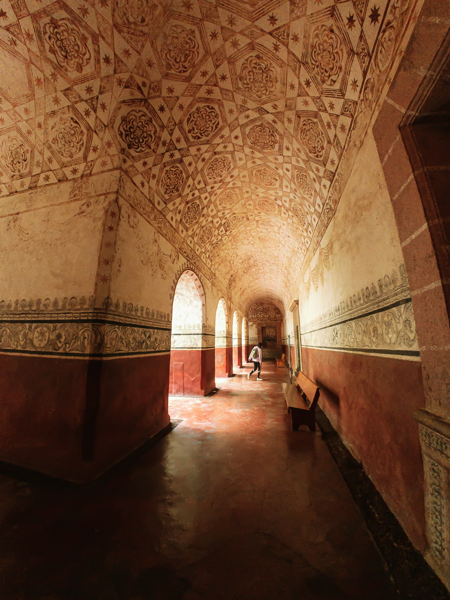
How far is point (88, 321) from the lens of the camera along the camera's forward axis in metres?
2.75

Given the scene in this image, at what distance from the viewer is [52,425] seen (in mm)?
2641

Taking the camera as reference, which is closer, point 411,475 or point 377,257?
point 411,475

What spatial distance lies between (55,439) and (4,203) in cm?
338

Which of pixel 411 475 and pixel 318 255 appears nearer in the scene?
pixel 411 475

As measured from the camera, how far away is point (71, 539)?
5.67 feet

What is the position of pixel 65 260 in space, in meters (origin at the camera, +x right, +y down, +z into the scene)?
(-1.97, -0.49, 3.01)

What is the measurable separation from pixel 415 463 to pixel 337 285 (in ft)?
7.30

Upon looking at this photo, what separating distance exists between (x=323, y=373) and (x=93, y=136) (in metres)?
4.92

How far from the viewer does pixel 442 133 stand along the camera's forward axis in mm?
1566

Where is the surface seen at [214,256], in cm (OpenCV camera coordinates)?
(-31, -122, 690)

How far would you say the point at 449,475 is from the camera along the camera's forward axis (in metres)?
1.24

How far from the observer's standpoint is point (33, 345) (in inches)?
115

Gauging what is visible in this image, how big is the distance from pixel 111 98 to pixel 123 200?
1090mm

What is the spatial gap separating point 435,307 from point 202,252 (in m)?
5.17

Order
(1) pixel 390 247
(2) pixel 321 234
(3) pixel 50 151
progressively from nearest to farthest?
(1) pixel 390 247
(3) pixel 50 151
(2) pixel 321 234

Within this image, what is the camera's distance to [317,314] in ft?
15.8

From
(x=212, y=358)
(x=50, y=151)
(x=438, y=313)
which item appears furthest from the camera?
(x=212, y=358)

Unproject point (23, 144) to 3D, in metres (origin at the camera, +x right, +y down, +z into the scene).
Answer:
(-2.70, -2.08, 3.26)

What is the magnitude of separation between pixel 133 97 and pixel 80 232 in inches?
67.4

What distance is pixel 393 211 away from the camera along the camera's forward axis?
5.97 feet

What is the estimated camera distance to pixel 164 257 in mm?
4230
